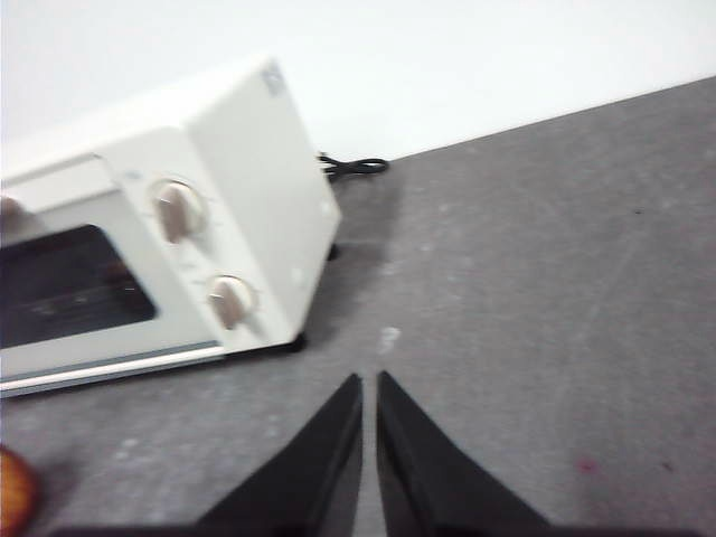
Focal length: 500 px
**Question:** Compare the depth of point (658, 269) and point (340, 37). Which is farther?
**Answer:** point (340, 37)

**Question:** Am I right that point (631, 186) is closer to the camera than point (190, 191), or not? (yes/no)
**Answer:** No.

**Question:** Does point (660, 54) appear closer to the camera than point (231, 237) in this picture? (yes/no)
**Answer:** No.

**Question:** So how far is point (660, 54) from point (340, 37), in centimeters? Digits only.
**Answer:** 39.0

